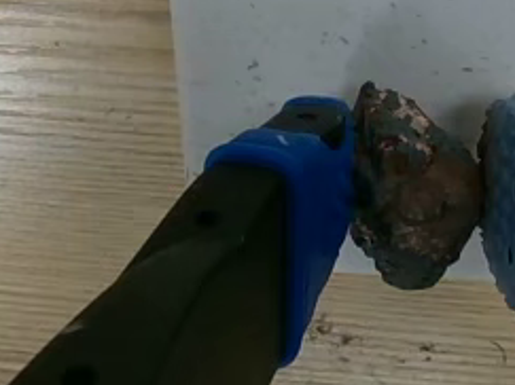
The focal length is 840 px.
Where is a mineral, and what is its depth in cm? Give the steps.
Position in the image: (405, 180)
Edge pixels: (354, 186), (482, 186)
Apparent size = 482 - 354 = 128 px
Physical size ≈ 2.0 cm
Distance = focal length × physical size / apparent size = 840 × 2.0 / 128 = 13.1 cm
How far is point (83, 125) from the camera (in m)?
0.14
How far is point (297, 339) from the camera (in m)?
0.12
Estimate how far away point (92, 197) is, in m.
0.15
